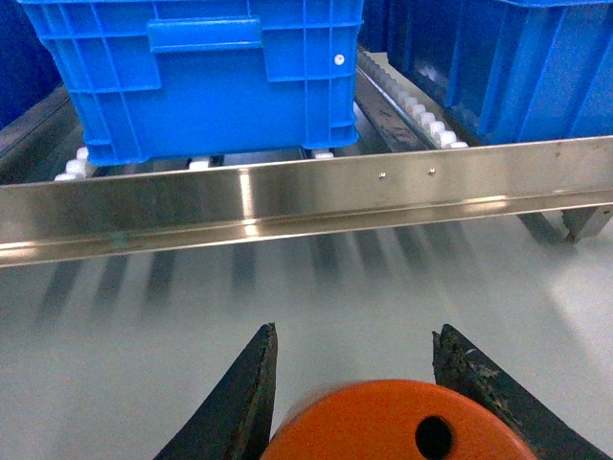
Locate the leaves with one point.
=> No leaves in view, so I can't say.
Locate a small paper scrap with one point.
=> No small paper scrap in view, so I can't say.
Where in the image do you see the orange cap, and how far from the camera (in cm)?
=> (x=402, y=422), 6 centimeters
